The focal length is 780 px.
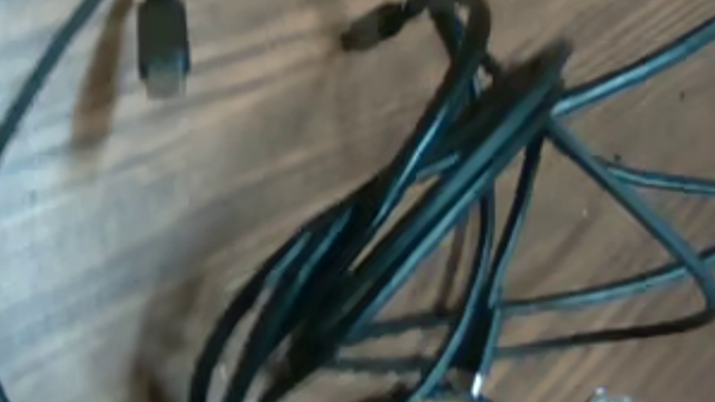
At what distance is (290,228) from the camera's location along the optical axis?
0.239 m

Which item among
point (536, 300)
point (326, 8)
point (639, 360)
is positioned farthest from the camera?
point (639, 360)

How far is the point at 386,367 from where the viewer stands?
0.838 ft

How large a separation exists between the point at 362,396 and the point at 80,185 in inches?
4.34

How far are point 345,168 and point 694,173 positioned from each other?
0.574ft

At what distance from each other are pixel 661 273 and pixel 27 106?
25.2 centimetres

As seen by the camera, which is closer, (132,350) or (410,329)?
(132,350)

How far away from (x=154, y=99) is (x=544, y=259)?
0.515ft

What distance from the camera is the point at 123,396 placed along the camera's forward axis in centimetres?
20.8

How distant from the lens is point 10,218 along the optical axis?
0.636 ft

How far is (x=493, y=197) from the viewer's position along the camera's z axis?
28.3 cm

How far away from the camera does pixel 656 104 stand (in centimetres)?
33.8

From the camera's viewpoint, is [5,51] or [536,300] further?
[536,300]

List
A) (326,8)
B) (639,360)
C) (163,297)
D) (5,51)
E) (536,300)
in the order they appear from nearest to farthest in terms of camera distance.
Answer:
(5,51)
(163,297)
(326,8)
(536,300)
(639,360)

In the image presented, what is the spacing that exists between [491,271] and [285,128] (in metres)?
0.090

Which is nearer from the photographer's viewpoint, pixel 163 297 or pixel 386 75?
pixel 163 297

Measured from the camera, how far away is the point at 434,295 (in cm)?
26.8

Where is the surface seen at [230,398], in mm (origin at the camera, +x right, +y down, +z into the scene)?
(-35, 54, 215)

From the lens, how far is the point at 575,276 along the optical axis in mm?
304

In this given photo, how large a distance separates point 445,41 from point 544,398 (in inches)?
5.20

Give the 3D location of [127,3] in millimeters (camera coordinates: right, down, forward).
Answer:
(-66, -57, 215)

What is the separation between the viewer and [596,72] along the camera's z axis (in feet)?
1.049

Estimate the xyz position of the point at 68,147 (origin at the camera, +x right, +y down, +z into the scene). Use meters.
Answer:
(-0.079, -0.015, 0.203)
